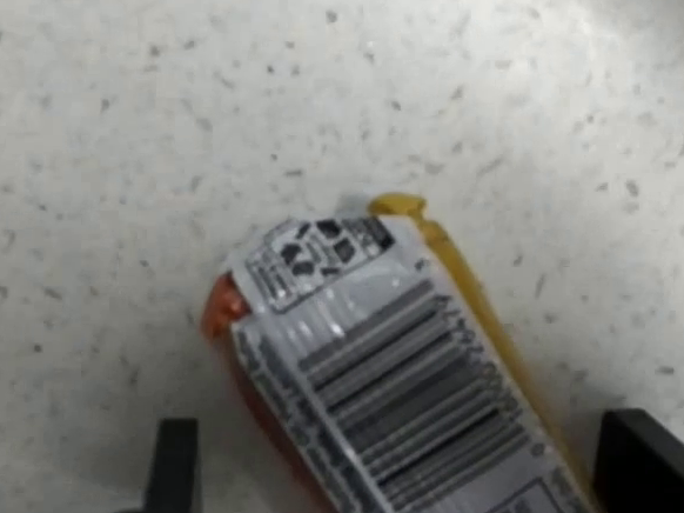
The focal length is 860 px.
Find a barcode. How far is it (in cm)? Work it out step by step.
Pixel: (422, 407)
Edges: (366, 319), (472, 480)
Span in pixels = √((472 - 366)² + (480 - 319)²) = 193 px
Actual span ≈ 3.4 cm
Depth = focal length · actual span / span in pixels = 860 · 3.4 / 193 = 15.2 cm
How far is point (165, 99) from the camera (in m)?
0.15
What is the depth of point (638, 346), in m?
0.16
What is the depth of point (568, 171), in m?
0.15
